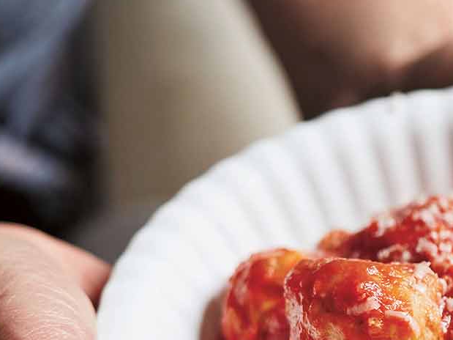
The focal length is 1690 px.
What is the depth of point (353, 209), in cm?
49.7
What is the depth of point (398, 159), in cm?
49.3
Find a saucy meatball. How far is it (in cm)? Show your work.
Position in the image: (364, 318)
Opposite edges: (286, 308), (440, 327)
Span in pixels = √((440 - 286)² + (327 - 308)²) = 155 px
Physical span ≈ 3.7 cm
Distance = focal length × physical span / span in pixels = 1690 × 3.7 / 155 = 40.3 cm
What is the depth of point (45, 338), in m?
0.413
